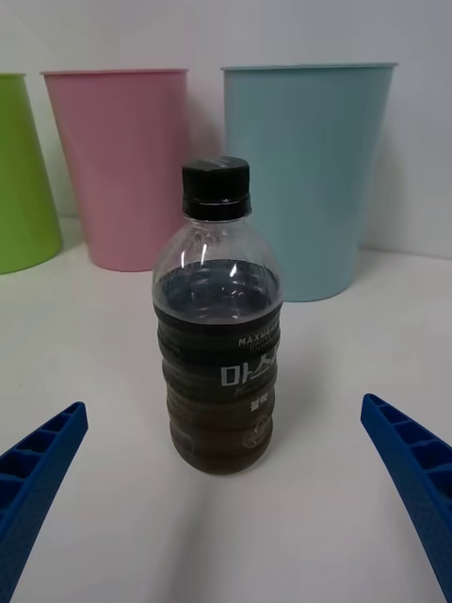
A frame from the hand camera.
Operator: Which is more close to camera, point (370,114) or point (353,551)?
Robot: Point (353,551).
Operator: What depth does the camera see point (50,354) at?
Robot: 33.5 cm.
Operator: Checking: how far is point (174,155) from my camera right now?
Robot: 43.2 cm.
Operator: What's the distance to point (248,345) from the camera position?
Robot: 17.7 cm.
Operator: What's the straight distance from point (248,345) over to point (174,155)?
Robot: 32.7 cm.
